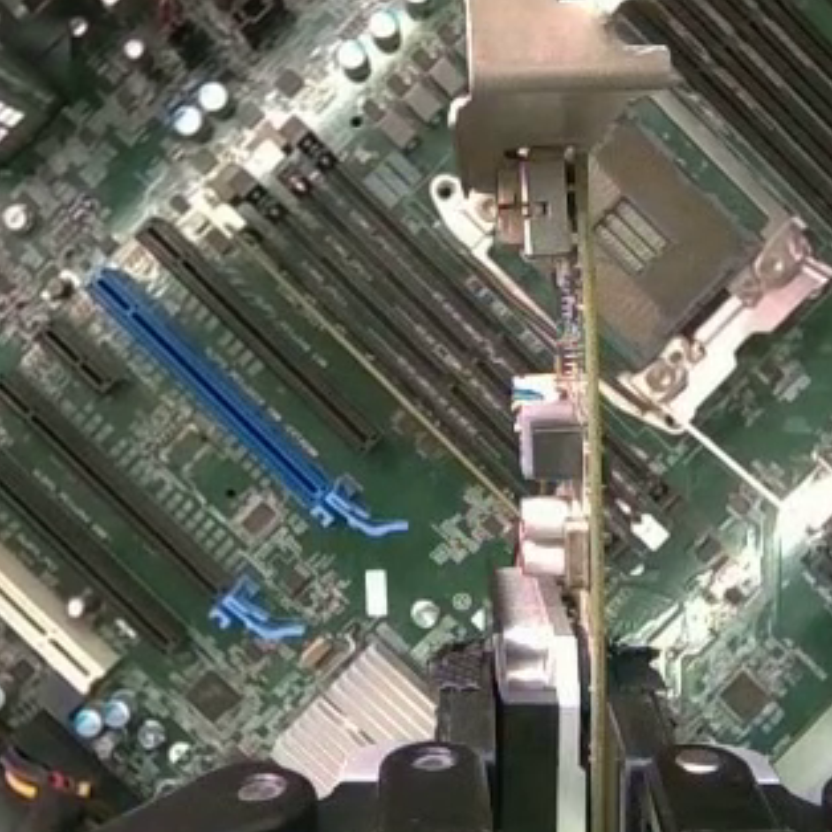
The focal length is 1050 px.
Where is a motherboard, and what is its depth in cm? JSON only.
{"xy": [165, 443], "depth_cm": 30.2}
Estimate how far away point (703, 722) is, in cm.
30.9
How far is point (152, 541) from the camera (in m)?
0.301
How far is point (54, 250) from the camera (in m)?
0.300
